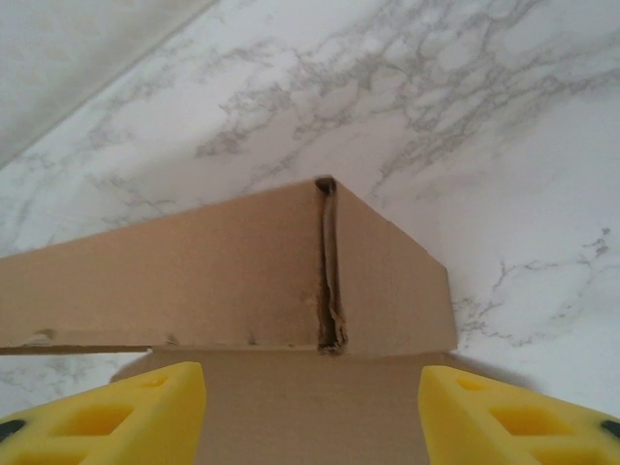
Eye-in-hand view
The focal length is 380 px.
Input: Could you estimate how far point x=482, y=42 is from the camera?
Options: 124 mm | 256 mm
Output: 256 mm
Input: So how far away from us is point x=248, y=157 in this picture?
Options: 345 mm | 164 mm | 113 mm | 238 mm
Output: 345 mm
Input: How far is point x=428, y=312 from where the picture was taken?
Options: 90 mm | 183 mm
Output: 183 mm
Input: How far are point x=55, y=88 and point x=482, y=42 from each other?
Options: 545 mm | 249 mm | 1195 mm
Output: 545 mm
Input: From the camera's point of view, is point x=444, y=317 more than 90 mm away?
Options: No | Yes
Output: Yes
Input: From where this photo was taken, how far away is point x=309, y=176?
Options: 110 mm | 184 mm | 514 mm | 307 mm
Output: 307 mm
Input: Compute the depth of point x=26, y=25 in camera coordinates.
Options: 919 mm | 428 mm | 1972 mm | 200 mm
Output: 428 mm
